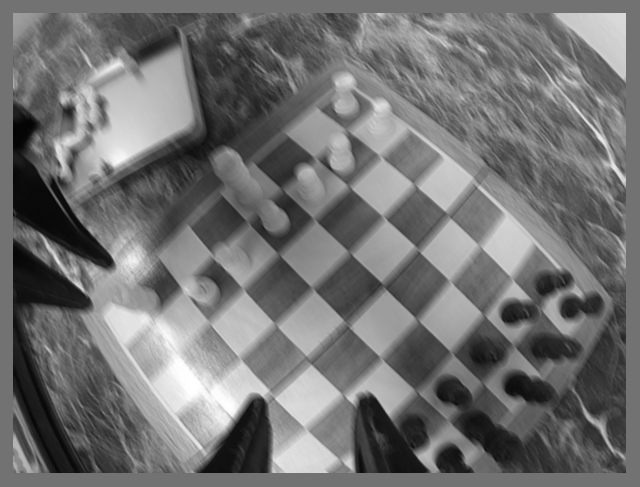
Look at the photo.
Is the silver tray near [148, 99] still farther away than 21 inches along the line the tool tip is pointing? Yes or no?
No.
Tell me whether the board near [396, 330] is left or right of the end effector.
Right.
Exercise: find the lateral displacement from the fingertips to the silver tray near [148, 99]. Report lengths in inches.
6.4 inches left.
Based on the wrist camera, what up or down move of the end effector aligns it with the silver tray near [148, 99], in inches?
3.8 inches up.
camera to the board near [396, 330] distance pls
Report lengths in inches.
7.1 inches.
